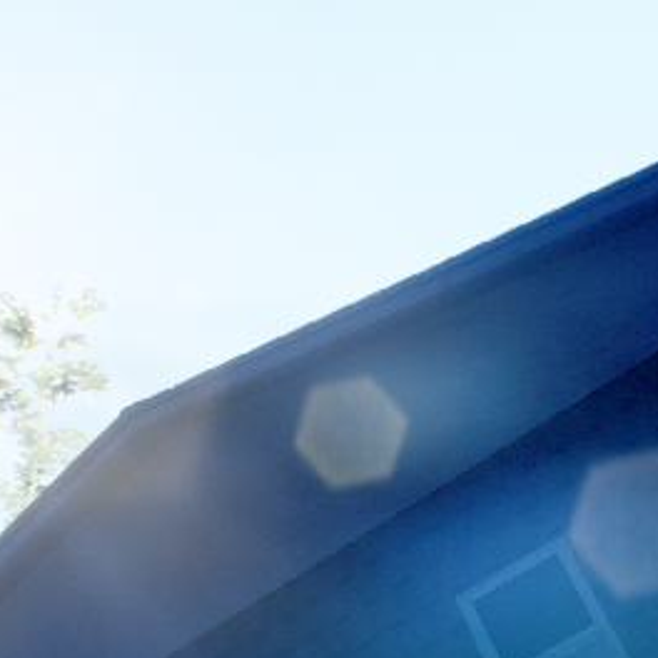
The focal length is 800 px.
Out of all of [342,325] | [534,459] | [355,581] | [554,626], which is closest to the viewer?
[534,459]

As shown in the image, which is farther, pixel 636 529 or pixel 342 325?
pixel 342 325

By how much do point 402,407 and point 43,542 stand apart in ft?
13.5

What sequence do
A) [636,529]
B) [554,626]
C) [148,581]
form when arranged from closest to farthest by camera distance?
[636,529], [148,581], [554,626]

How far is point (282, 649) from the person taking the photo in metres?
6.93

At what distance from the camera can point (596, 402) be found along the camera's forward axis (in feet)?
20.7

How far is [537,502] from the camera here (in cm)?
624

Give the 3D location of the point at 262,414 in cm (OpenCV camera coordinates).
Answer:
(-62, 86, 806)

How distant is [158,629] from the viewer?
7.71m

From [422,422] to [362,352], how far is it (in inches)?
39.5

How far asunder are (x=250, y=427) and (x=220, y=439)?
36 centimetres

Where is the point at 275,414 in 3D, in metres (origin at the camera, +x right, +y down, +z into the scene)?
(-0.50, 0.85, 7.98)

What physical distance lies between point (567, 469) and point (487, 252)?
1934 millimetres

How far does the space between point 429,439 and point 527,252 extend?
1810mm

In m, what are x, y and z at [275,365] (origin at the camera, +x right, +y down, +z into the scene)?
(-0.46, 0.35, 7.53)

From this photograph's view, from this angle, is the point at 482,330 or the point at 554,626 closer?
the point at 482,330

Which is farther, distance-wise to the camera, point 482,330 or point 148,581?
point 148,581

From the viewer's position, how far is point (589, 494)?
19.8ft

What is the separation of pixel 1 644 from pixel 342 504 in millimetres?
4186

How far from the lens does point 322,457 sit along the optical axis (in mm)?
7507

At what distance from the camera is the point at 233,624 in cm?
730

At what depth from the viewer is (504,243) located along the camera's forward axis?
6.69m

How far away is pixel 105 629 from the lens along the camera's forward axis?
8.03 meters
